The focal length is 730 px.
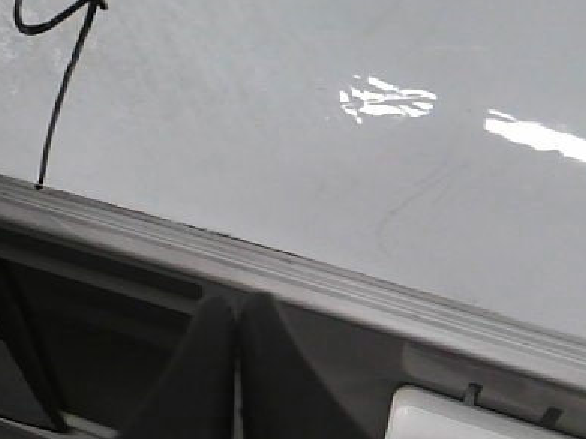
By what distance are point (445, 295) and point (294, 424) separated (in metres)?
0.221

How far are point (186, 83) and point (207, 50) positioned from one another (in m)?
0.016

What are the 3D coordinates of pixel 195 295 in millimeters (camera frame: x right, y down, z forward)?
(-56, 43, 421)

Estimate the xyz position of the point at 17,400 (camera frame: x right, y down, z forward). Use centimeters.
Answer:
(-23.3, 15.3, 62.5)

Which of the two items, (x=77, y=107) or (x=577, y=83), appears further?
(x=77, y=107)

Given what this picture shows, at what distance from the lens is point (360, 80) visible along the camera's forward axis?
281 mm

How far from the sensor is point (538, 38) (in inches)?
10.40

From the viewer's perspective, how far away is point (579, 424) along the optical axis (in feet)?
1.328

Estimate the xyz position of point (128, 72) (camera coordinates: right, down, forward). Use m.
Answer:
(-0.069, -0.062, 0.301)

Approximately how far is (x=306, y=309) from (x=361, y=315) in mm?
22

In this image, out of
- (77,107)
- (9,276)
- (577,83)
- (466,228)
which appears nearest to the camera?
(577,83)

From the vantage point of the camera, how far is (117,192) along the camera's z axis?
1.029 ft

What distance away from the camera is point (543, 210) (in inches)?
10.93

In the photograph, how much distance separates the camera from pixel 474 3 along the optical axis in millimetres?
266

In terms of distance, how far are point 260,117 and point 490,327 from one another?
4.69 inches

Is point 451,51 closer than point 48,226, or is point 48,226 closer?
point 451,51

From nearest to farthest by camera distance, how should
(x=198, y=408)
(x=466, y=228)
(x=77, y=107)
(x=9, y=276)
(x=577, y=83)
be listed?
(x=198, y=408) < (x=577, y=83) < (x=466, y=228) < (x=77, y=107) < (x=9, y=276)

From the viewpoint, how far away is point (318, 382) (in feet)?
0.290

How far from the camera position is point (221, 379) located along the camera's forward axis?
0.289 ft

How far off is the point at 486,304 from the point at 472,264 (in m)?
0.016

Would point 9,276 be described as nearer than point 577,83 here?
No

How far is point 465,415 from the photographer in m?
0.421

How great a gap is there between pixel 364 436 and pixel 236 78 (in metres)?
0.230
